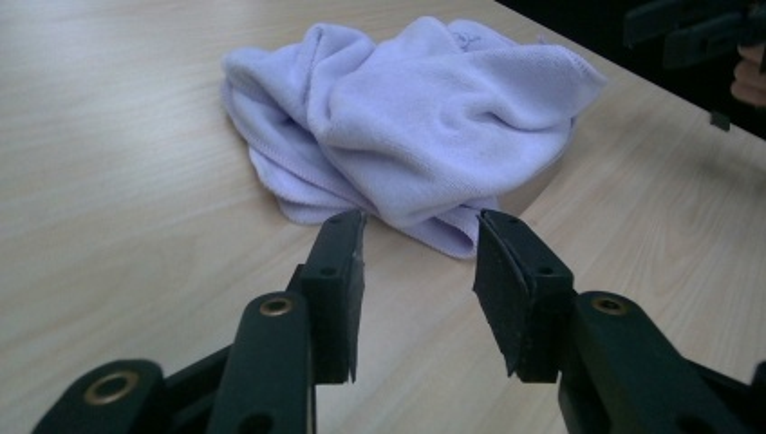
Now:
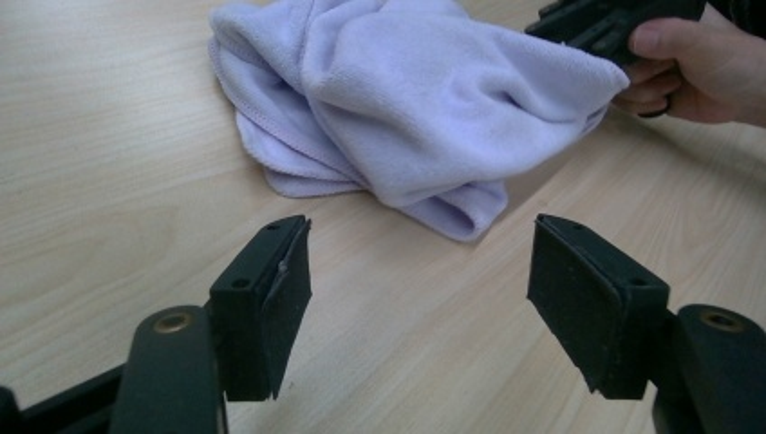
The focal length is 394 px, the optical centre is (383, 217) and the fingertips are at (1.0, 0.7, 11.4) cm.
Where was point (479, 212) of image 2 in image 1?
[476, 231]
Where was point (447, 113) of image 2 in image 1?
[438, 142]
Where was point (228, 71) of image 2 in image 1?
[241, 110]
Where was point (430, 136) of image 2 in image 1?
[426, 161]
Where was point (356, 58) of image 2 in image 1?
[350, 111]
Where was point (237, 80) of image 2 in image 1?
[250, 118]
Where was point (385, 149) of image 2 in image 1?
[387, 175]
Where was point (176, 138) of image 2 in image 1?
[192, 172]
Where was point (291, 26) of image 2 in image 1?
[298, 70]
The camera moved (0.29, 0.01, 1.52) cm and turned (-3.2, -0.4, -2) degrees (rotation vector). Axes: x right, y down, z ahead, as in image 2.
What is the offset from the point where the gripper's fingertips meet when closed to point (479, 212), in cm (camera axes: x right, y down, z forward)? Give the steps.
In image 1: (476, 231)
Lens distortion: small
Corrected for the turn = (476, 231) rotated by (3.2, 0.4, 2) degrees = (479, 212)
Disparity in x = 479 - 479 = 0 px, too small to triangulate
Depth: about 20.5 cm
Right of the camera = (x - centre x) * depth / focal length = (479 - 383) * 20.5 / 394 = 5.0 cm
Down from the camera = (y - centre y) * depth / focal length = (212 - 217) * 20.5 / 394 = -0.3 cm
From the fingertips = (right, down, depth) - fingertips = (5.0, -0.3, 20.5) - (1.0, 0.7, 11.4) = (4.0, -1.0, 9.1) cm
Would closing now pinch that exact spot? no
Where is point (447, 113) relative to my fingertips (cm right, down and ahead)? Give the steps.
In image 1: (438, 142)
Lens distortion: small
Corrected for the turn = (438, 142) rotated by (3.2, 0.4, 2) degrees = (445, 121)
Disparity in y = 121 - 113 = 8 px, too small to triangulate
Depth: about 17.9 cm
Right of the camera = (x - centre x) * depth / focal length = (447 - 383) * 17.9 / 394 = 2.9 cm
Down from the camera = (y - centre y) * depth / focal length = (113 - 217) * 17.9 / 394 = -4.7 cm
From the fingertips = (right, down, depth) - fingertips = (2.9, -4.7, 17.9) - (1.0, 0.7, 11.4) = (1.9, -5.4, 6.5) cm
Would closing now pinch that exact spot? no
